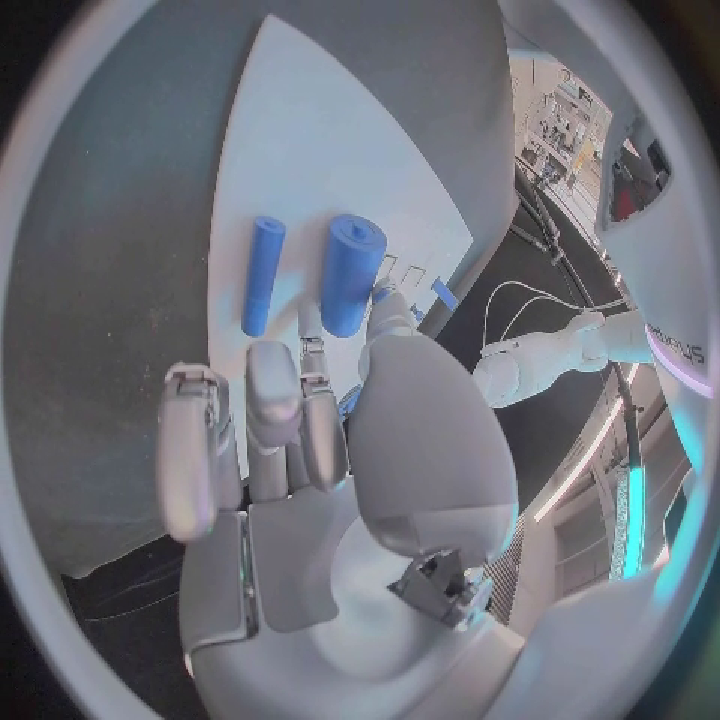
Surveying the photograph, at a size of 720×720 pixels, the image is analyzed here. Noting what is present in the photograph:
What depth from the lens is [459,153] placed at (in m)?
0.14

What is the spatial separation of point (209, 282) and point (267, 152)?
53 millimetres

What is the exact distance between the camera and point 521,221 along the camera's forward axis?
0.53 meters

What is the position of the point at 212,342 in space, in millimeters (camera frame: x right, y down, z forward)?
(-81, -8, 100)

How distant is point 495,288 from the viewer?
0.63 meters

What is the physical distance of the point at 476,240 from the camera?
1.092 ft

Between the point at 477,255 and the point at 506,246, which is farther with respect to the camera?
the point at 506,246

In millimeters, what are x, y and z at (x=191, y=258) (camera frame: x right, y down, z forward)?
(-72, -36, 68)

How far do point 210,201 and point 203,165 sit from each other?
0.01 metres

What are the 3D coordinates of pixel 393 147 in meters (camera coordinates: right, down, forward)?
(0.024, -0.101, 0.094)

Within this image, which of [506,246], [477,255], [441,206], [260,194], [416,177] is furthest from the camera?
[506,246]

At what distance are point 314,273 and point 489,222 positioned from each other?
0.42m

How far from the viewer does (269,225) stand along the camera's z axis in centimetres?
7.4

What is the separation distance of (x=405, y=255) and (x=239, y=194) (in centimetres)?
15.7

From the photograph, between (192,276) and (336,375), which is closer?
(192,276)

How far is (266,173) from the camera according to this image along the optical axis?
0.214 feet

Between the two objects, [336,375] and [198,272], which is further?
[336,375]

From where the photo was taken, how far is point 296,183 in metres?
0.08

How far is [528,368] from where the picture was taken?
1.089 ft

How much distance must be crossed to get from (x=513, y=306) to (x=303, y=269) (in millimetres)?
794

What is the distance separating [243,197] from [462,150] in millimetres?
194

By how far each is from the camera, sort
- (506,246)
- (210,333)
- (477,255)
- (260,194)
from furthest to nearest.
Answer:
(506,246) → (477,255) → (210,333) → (260,194)

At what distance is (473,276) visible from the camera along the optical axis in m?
0.56
